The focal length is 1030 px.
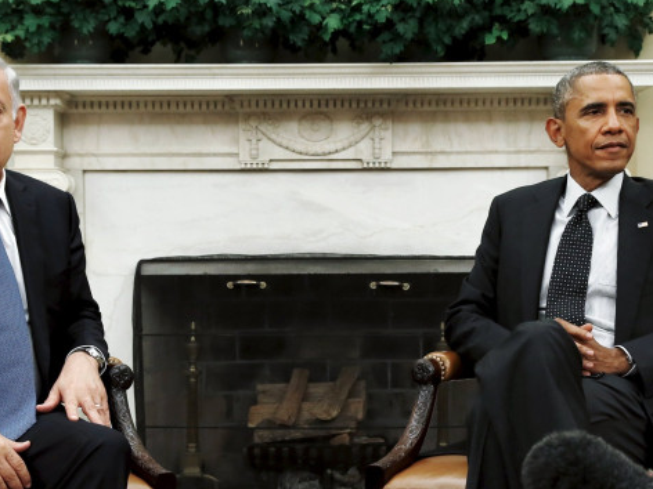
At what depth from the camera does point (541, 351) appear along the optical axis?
1.89 m

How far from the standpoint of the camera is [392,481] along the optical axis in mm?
2139

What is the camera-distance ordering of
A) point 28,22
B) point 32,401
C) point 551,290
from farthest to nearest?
point 28,22
point 551,290
point 32,401

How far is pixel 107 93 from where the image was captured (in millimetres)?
3549

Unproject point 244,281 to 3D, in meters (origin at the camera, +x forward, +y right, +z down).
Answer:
(3.58, -0.29, 0.13)

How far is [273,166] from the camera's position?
3.71m

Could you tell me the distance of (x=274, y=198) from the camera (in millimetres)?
3753

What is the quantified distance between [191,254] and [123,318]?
1.11 ft

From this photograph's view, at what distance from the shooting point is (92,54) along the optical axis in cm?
351

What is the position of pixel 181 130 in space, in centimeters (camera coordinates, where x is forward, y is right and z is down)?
(370, -52, -41)

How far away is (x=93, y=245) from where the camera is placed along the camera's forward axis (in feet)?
12.3

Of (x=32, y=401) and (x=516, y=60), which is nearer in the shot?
(x=32, y=401)

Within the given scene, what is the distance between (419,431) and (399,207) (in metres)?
1.60

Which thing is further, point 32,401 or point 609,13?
point 609,13

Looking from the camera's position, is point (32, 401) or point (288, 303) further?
point (288, 303)

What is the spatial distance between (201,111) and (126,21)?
426 millimetres

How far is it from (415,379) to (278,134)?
5.29ft

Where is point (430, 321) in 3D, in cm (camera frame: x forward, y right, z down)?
(385, 39, 28)

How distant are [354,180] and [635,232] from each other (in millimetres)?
1513

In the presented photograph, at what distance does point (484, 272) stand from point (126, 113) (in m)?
1.70

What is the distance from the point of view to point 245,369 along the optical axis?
12.6 feet

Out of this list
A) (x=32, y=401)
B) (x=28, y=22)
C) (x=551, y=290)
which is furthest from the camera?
(x=28, y=22)

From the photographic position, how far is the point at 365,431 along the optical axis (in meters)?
3.81
